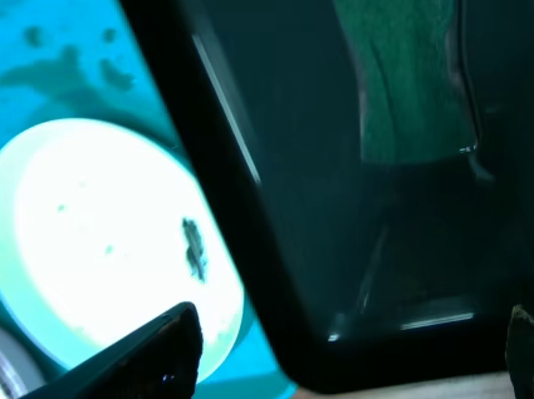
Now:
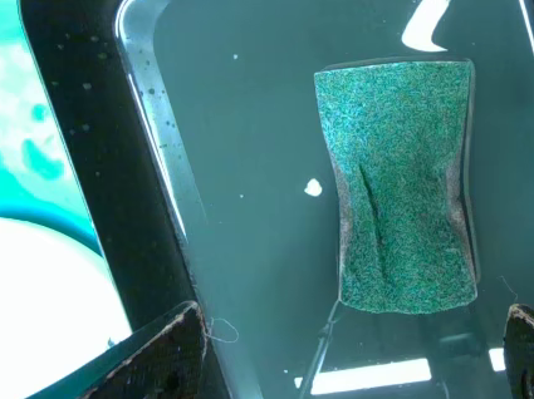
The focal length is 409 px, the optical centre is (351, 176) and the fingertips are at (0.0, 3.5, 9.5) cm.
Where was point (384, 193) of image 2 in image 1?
[391, 61]
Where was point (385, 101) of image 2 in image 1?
out of view
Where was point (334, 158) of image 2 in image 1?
[349, 37]
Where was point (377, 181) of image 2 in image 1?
[384, 51]
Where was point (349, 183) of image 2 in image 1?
[362, 57]
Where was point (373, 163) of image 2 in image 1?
[380, 36]
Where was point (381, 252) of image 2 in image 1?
[392, 113]
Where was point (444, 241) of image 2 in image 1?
[444, 97]
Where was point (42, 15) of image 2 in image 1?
out of view
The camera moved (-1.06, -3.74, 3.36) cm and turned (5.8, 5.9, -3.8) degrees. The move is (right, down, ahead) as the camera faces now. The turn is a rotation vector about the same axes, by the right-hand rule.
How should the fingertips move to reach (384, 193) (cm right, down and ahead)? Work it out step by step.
Same point in image 1: (391, 61)
Lens distortion: small
With the camera's turn undone = (391, 61) rotated by (-5.8, -5.9, 3.8) degrees = (354, 107)
Shift in y = 107 - 193 = -86 px
Pixels from centre = 107 - 176 = -69 px
Depth = (focal length * move down - pixels from centre * move ahead) / shift = (409 * (-3.74) - (-69) * 3.36) / (-86) = (-1529.66 - (-231.84)) / (-86) = -1297.82 / (-86) = 15.1 cm
Right of the camera = (x - centre x) * depth / focal length = (384 - 351) * 15.1 / 409 = 1.2 cm
Down from the camera = (y - centre y) * depth / focal length = (193 - 176) * 15.1 / 409 = 0.6 cm
From the fingertips = (right, down, depth) - fingertips = (1.2, 0.6, 15.1) - (0.0, 3.5, 9.5) = (1.2, -2.9, 5.6) cm
Between the fingers? no
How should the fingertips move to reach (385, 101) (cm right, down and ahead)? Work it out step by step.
Same point in image 1: out of view, so can't triangulate
Depth by eye ~ 14.3 cm
Right of the camera = (x - centre x) * depth / focal length = (385 - 351) * 14.3 / 409 = 1.2 cm
Down from the camera = (y - centre y) * depth / focal length = (101 - 176) * 14.3 / 409 = -2.6 cm
From the fingertips = (right, down, depth) - fingertips = (1.2, -2.6, 14.3) - (0.0, 3.5, 9.5) = (1.2, -6.1, 4.8) cm
Between the fingers? no
